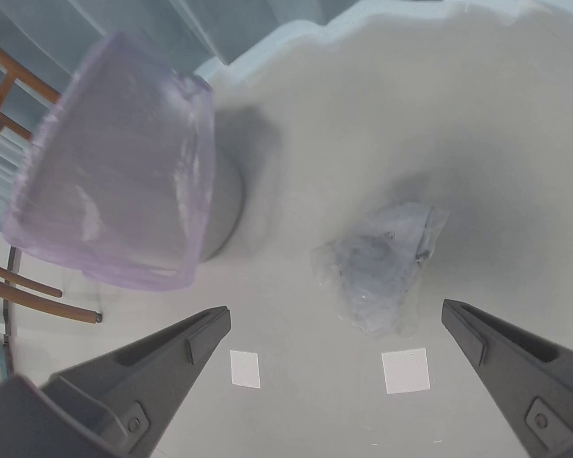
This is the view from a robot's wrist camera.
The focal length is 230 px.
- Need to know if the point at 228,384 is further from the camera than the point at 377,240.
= yep
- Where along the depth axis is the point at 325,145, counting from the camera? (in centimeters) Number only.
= 29.0
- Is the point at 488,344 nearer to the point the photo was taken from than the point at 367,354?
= yep
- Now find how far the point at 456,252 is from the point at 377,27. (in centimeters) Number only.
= 42.3
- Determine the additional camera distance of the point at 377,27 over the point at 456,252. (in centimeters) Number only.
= 12.3
